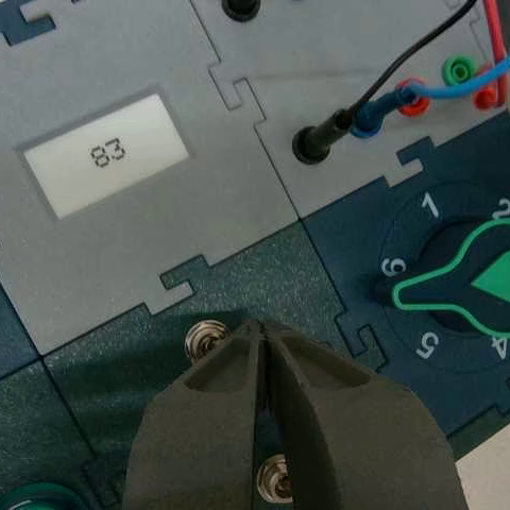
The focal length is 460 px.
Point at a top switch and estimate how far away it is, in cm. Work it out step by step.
Position in the image: (205, 338)
Opposite edges: (186, 351), (221, 320)
Apparent size = √((221 − 186)² + (351 − 320)²) = 47 px
Actual size ≈ 1.6 cm
Distance = focal length × actual size / apparent size = 460 × 1.6 / 47 = 15.7 cm
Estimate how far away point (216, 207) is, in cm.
16.0
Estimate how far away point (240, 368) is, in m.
0.10
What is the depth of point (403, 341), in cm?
17.2
